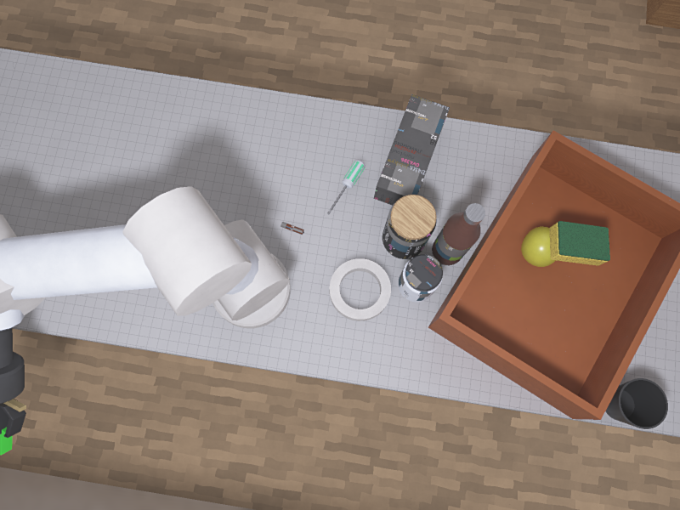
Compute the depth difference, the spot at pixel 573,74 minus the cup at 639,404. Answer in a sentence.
From the camera, the spot at pixel 573,74 is more distant than the cup at 639,404 by 90 cm.
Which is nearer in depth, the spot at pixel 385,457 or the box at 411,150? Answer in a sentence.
Between the spot at pixel 385,457 and the box at 411,150, the lens is nearest to the box at 411,150.
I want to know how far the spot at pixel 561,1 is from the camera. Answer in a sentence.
The range from the camera to the spot at pixel 561,1 is 209 cm.
